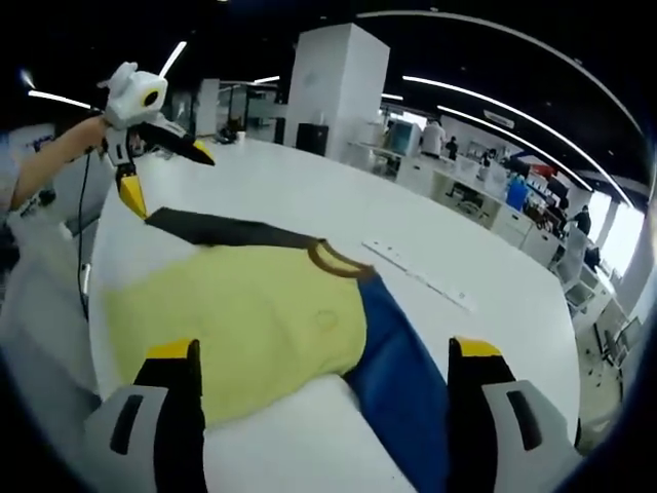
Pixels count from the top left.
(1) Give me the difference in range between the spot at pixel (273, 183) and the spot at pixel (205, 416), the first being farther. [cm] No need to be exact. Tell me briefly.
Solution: The spot at pixel (273, 183) is farther by 59cm.
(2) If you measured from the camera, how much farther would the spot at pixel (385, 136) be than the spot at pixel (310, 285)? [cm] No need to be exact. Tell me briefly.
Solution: by 196cm
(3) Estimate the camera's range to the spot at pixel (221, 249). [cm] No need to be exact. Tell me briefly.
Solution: Maybe 39cm.
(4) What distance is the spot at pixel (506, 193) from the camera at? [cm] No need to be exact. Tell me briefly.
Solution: Close to 158cm.
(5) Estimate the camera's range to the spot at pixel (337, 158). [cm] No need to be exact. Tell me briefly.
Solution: Maybe 286cm.
